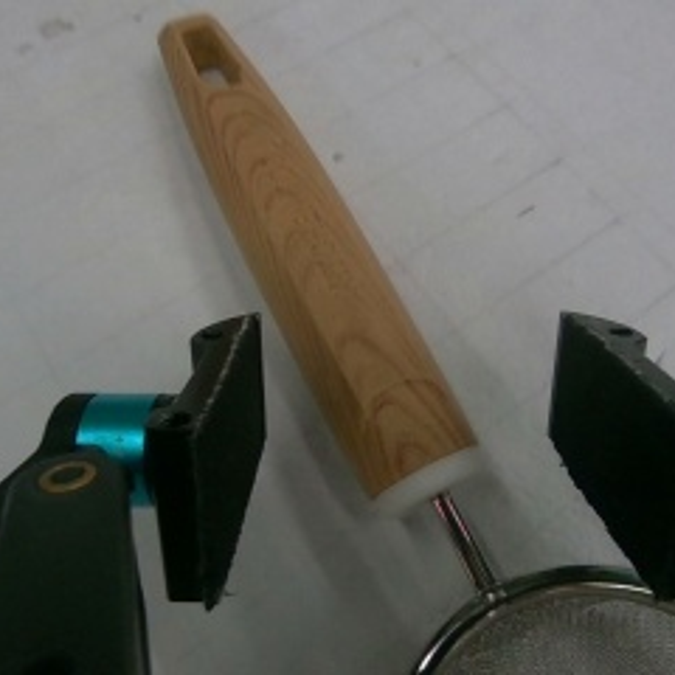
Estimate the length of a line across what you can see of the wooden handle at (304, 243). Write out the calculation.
Actual span ≈ 2.1 cm
Edges: (253, 271), (349, 219)
Apparent span = √((349 − 253)² + (271 − 219)²) = 109 px
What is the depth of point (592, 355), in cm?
8.1
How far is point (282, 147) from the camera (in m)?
0.120
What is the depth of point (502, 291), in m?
0.127
